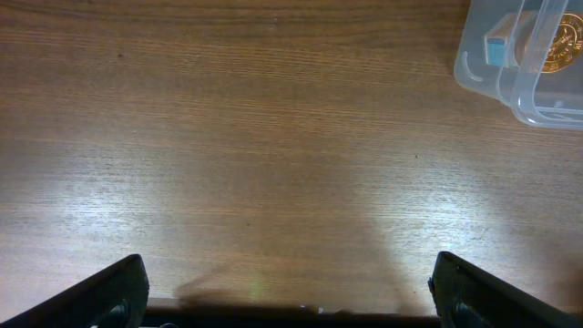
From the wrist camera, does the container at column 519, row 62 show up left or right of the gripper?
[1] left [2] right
2
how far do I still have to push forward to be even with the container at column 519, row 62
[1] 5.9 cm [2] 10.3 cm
2
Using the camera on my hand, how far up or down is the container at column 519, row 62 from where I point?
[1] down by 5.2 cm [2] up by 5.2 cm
2
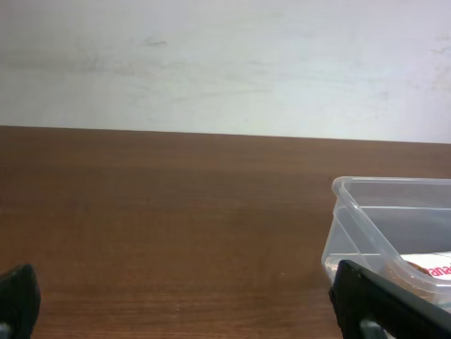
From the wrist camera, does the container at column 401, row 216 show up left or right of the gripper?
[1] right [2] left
1
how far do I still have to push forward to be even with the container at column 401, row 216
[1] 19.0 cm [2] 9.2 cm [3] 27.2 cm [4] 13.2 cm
1
